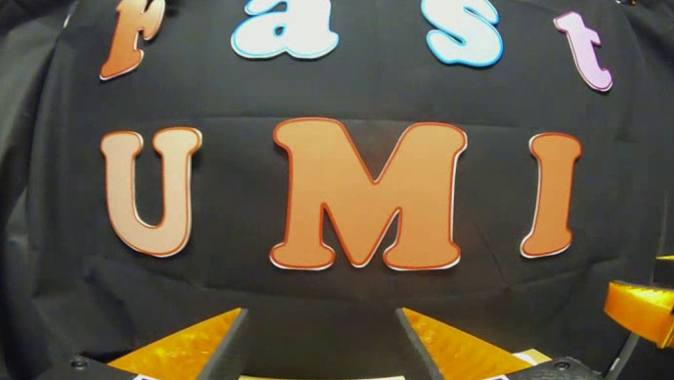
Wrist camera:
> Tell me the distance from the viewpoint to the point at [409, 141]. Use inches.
approximately 23.6 in
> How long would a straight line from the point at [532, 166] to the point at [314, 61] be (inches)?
approximately 21.9 in
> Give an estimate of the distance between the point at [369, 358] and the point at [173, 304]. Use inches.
approximately 19.9 in
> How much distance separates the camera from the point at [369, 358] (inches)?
approximately 27.0 in
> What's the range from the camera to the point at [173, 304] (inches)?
approximately 24.9 in
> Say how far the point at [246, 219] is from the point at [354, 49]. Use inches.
approximately 18.3 in
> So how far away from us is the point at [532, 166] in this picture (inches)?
approximately 24.4 in
